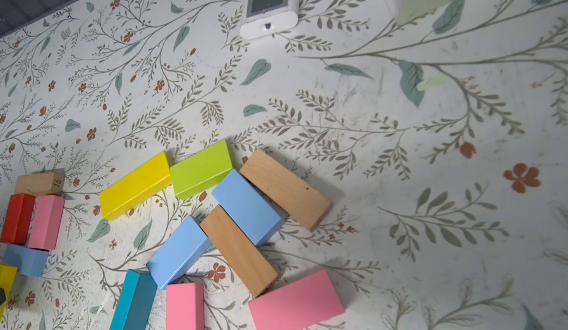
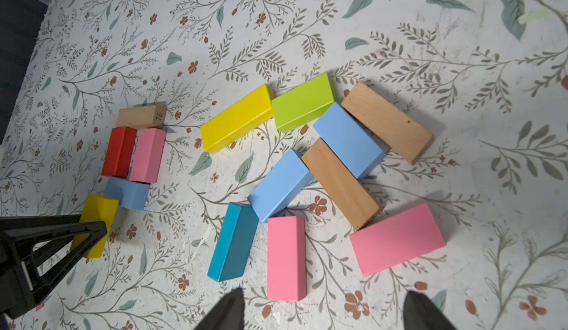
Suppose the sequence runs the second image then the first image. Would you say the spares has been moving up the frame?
no
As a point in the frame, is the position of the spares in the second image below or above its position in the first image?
above
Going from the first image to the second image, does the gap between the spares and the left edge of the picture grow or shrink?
grow
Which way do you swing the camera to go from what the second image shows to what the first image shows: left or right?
right
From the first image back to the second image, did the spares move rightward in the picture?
yes
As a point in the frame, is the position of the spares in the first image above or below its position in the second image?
below
